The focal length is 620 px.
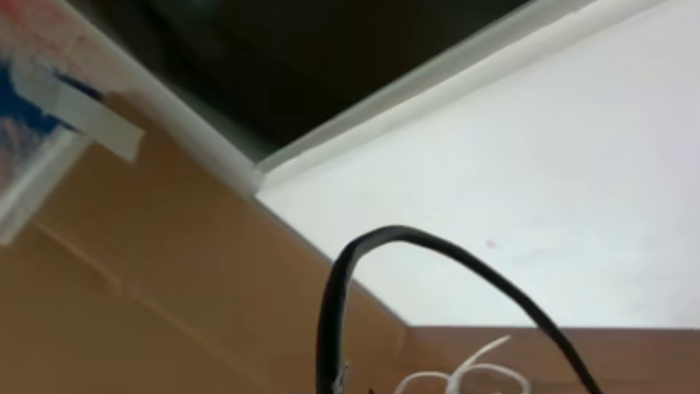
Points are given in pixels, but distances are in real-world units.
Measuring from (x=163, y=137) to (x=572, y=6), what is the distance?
0.644m

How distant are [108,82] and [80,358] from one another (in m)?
0.398

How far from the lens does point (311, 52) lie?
0.747m

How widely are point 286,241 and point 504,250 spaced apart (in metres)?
0.389

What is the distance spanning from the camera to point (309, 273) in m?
0.988

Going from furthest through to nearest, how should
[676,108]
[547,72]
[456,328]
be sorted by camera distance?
[456,328], [547,72], [676,108]

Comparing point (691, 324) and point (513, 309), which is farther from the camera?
point (513, 309)

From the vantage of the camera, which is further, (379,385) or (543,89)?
(379,385)

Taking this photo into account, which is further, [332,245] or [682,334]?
[332,245]

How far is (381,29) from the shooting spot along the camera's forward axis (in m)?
0.657

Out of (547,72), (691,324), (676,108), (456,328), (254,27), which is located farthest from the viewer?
(456,328)

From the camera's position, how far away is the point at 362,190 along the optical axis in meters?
0.769

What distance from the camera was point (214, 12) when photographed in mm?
805

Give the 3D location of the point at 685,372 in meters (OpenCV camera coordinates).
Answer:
(0.332, 0.174, 0.605)

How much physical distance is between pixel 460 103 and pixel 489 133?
3.9 cm

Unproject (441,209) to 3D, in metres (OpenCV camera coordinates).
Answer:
(0.104, 0.015, 0.709)

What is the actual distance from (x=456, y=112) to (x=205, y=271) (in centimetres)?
49.9

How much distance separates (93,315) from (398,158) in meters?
0.476

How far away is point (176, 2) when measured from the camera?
84.2 cm

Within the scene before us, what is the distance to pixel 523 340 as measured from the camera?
2.683 feet

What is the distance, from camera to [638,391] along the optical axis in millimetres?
629

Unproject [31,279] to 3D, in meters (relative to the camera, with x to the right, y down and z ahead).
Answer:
(-0.425, 0.110, 0.793)

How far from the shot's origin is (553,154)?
545 mm
